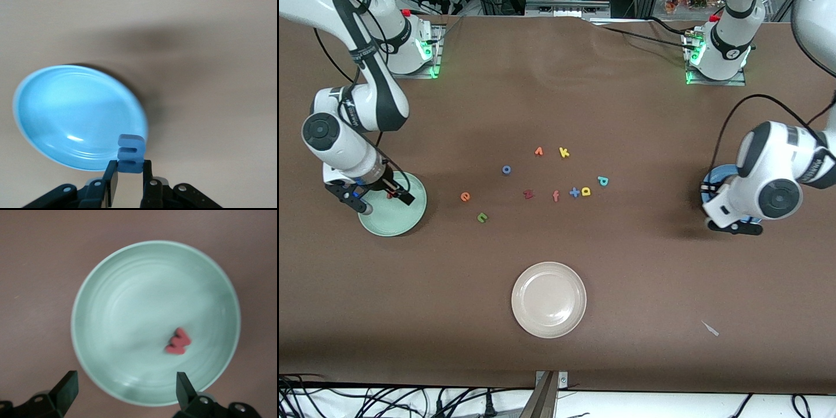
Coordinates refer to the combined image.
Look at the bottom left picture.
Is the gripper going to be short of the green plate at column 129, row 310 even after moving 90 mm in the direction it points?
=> no
